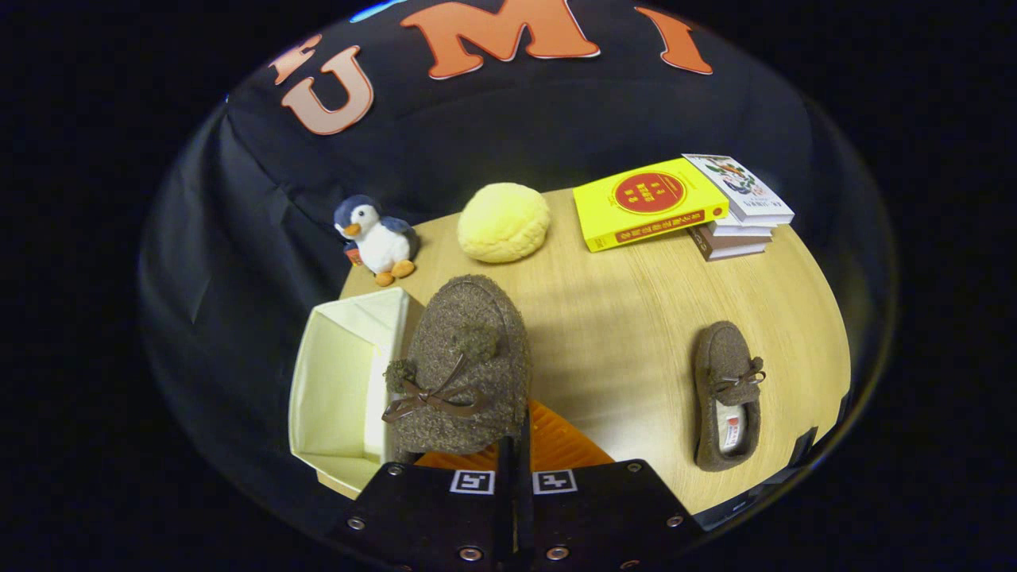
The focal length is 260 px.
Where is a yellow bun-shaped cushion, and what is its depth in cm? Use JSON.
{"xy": [506, 213], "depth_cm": 39.6}
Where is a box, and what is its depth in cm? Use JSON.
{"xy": [655, 199], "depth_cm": 38.2}
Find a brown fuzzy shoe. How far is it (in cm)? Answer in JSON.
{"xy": [728, 370], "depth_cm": 21.4}
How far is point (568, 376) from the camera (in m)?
0.343
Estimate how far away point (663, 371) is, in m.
0.306
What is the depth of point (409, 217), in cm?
74.3
